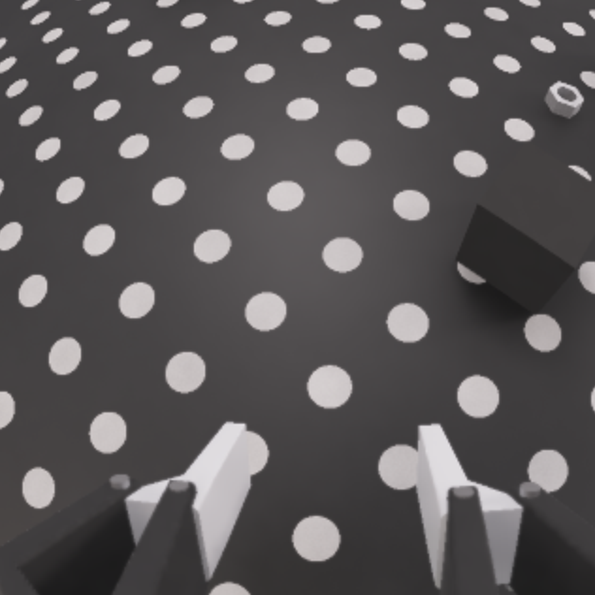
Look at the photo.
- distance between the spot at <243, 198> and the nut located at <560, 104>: 7.3 inches
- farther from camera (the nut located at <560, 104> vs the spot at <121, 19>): the spot at <121, 19>
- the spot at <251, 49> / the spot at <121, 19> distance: 4.7 inches
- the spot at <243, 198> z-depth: 9.4 inches
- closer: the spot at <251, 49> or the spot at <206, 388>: the spot at <206, 388>
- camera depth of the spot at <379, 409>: 7.6 inches
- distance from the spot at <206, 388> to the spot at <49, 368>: 3.0 inches
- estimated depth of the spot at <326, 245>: 8.9 inches
